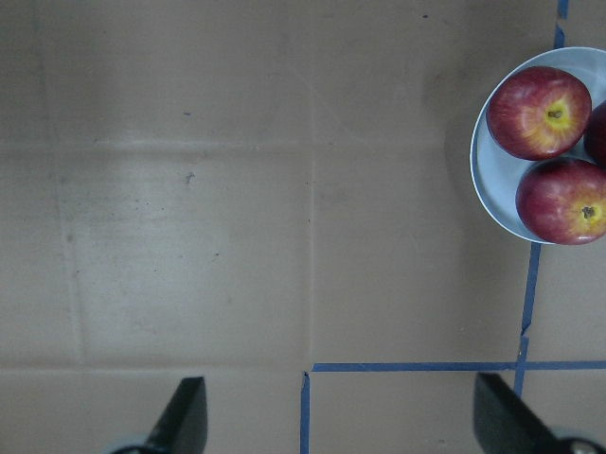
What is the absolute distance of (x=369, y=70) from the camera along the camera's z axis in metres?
0.41

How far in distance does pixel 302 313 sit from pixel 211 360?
11.2 cm

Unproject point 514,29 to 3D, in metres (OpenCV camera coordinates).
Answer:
(0.194, -0.183, 0.403)

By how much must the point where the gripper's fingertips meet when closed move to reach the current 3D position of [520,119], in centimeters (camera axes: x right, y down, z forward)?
(16.4, -14.7, 19.7)

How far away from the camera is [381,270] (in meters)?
0.45

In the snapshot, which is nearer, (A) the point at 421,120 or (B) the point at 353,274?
(A) the point at 421,120

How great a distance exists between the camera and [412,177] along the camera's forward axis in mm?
432

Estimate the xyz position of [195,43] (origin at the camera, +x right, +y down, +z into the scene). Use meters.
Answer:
(-0.100, -0.170, 0.403)

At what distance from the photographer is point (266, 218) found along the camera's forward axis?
1.443 feet

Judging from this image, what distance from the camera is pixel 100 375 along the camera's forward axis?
1.555 feet

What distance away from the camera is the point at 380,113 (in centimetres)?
41.9

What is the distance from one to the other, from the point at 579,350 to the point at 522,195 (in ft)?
0.67

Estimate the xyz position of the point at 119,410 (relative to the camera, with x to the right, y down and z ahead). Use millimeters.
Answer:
(-204, 201, 484)

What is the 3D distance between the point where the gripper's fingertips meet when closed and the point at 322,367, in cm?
33.0

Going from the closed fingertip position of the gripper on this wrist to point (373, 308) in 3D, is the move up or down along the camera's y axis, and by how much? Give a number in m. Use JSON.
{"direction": "down", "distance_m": 0.027}

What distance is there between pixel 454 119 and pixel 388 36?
100mm

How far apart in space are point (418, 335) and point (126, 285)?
31.2 cm

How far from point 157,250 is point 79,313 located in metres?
0.11

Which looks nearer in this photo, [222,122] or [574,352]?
[222,122]

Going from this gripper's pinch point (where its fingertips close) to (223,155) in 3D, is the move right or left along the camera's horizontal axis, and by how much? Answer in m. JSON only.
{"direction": "left", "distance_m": 0.090}

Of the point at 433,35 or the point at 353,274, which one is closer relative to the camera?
the point at 433,35

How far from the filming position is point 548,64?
39.8 cm

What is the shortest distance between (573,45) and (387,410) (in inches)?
16.28

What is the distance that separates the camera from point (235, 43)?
0.40m

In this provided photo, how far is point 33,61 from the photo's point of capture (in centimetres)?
40.4
